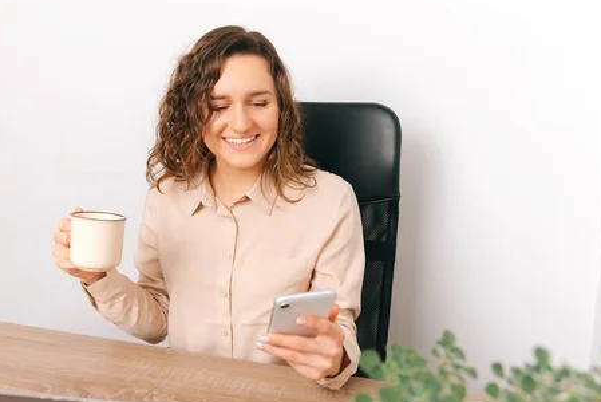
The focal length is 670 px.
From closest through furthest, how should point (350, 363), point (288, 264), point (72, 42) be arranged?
point (350, 363) < point (288, 264) < point (72, 42)

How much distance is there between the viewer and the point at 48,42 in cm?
206

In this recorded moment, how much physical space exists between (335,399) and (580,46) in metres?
1.14

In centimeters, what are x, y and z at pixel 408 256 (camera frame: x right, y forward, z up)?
(29, 185, -15)

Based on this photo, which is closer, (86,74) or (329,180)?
(329,180)

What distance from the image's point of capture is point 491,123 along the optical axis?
1.74 m

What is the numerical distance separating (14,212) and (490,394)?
2056mm

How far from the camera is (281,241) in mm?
1357

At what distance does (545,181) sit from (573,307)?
0.34 m

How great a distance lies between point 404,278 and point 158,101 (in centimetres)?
88

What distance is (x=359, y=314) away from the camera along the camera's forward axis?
134cm

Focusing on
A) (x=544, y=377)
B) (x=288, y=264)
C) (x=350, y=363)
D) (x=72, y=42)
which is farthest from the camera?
(x=72, y=42)

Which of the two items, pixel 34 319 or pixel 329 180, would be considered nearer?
pixel 329 180

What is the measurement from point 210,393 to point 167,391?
61 mm

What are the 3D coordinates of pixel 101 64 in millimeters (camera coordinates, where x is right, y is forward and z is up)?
(-604, 2016, 411)

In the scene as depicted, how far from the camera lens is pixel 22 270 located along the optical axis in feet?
7.29

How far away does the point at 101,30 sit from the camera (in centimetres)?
200

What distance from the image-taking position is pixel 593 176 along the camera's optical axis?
1.69 meters

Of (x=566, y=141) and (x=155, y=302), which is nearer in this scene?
(x=155, y=302)

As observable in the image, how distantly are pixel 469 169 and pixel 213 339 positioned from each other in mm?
828

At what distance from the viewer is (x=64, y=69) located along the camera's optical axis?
206 centimetres

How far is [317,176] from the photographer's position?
1.39m

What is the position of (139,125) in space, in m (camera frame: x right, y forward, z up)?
(-0.49, 2.02, 0.23)
